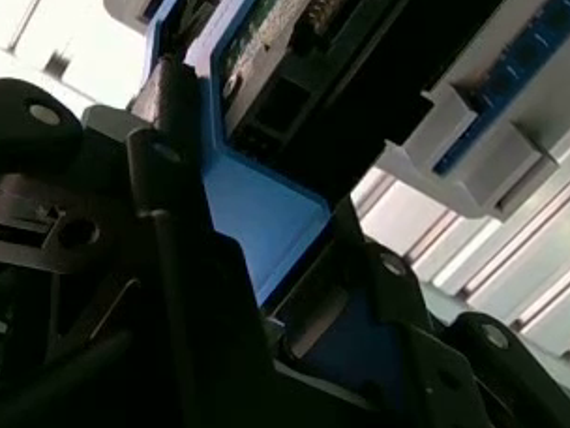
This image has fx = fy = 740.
In this image, the depth of pixel (70,205) is roughly 104 mm.
Seen from the camera, pixel (514,325) lies further off than pixel (261,244) by about 281 mm.
The camera's distance to pixel (130,30) comes out to 308 mm.
From the look of it, pixel (550,68) is 331 mm from the camera.
Checking pixel (565,333) against pixel (207,107), the farther from the camera turns out to be pixel (565,333).
